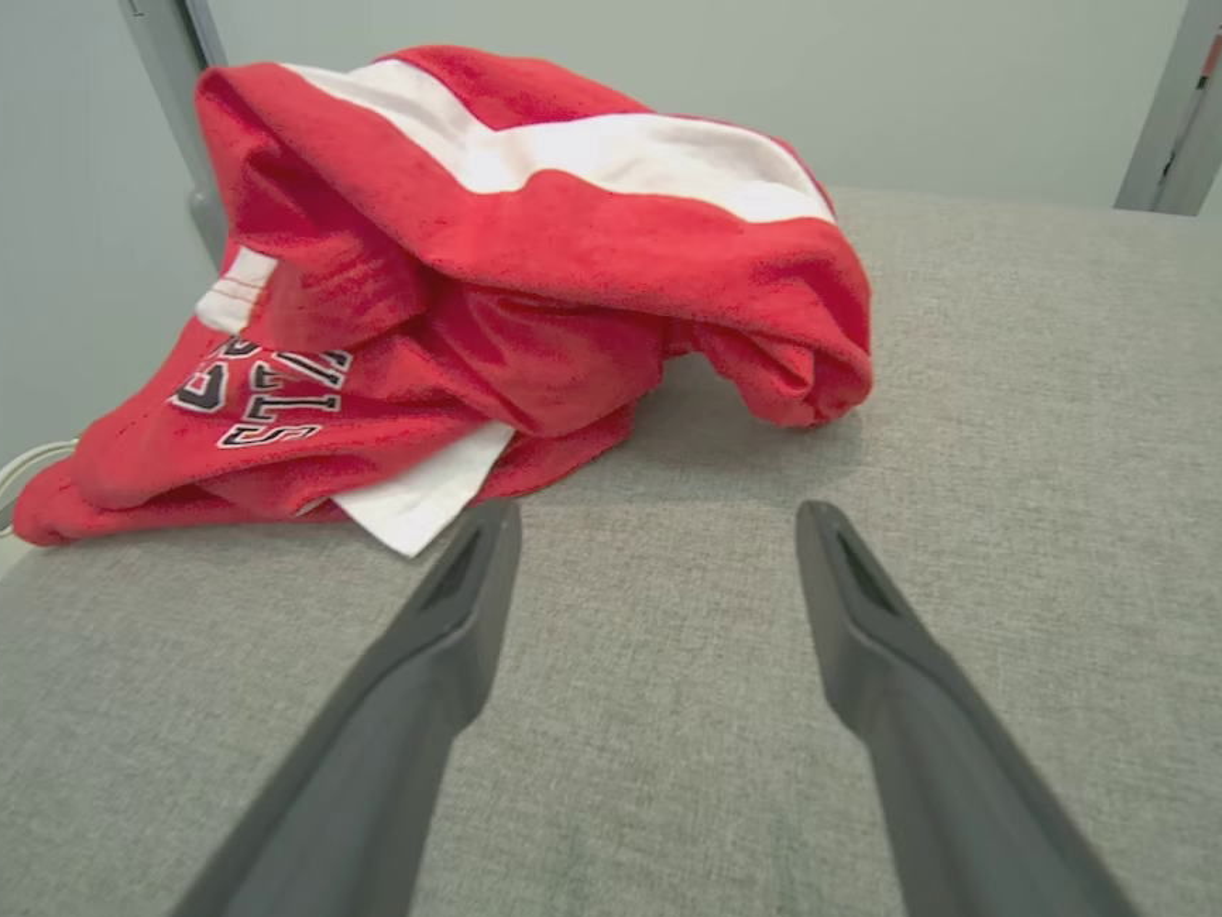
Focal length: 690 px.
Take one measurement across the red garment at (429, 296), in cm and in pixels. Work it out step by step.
Physical span ≈ 12.0 cm
Opposite edges: (404, 52), (445, 444)
Span in the image = √((445 − 404)² + (444 − 52)²) = 394 px
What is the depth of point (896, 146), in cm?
65.3
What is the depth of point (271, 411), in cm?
20.1
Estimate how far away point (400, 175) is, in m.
0.176
